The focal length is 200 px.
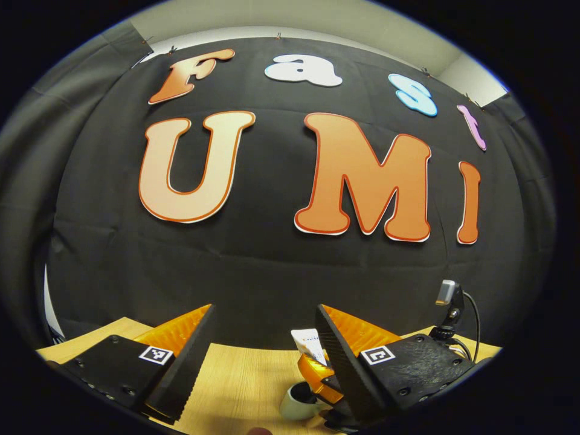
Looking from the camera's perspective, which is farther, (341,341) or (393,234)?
(393,234)

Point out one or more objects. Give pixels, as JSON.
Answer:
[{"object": "light wooden desktop", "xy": [245, 377]}]

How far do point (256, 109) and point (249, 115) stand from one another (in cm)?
3.0

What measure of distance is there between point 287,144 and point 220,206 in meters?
0.226

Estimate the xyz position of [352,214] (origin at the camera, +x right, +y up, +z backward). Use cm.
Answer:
(14.1, 0.9, -41.8)

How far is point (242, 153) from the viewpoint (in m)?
0.414

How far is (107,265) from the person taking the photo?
36.5cm

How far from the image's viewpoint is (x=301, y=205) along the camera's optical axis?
415 millimetres

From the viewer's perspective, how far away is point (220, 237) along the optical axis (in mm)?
402

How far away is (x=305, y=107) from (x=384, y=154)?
0.252 metres

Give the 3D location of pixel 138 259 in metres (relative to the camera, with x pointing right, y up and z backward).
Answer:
(-0.396, -0.126, -0.381)

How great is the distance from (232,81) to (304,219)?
515 mm

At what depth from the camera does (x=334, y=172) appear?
0.418m

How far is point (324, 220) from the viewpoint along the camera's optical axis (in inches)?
16.12

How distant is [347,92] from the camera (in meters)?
0.463

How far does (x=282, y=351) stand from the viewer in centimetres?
41.1

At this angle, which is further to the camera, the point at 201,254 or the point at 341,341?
the point at 201,254
